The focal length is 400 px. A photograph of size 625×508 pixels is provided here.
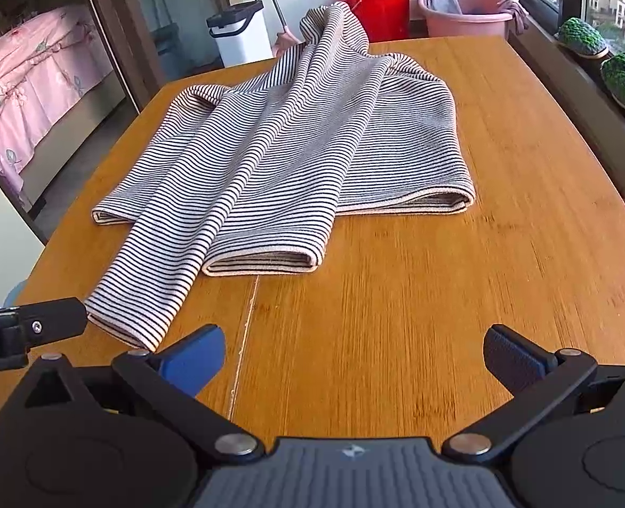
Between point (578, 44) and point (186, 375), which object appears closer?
point (186, 375)

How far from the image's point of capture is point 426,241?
0.247 m

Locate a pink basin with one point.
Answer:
[465,8]

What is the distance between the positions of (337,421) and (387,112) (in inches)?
11.00

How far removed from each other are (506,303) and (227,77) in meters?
0.499

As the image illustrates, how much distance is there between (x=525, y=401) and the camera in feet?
0.206

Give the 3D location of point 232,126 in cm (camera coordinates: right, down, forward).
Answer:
(-8.2, -12.6, 37.8)

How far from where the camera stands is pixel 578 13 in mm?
973

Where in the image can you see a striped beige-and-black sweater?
[285, 150]

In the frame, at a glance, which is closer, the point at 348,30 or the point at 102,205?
the point at 102,205

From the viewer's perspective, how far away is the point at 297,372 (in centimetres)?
21.1

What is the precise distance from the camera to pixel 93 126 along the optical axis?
1.708 m

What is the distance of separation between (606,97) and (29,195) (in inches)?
82.06

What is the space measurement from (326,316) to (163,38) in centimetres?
177.1

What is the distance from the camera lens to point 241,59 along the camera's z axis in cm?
151.9

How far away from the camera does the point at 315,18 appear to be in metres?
0.430

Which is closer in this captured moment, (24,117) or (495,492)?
(495,492)

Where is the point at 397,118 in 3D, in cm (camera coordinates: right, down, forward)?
(7.6, -12.4, 34.2)

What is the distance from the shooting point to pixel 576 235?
8.56 inches

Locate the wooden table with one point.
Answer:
(455, 299)
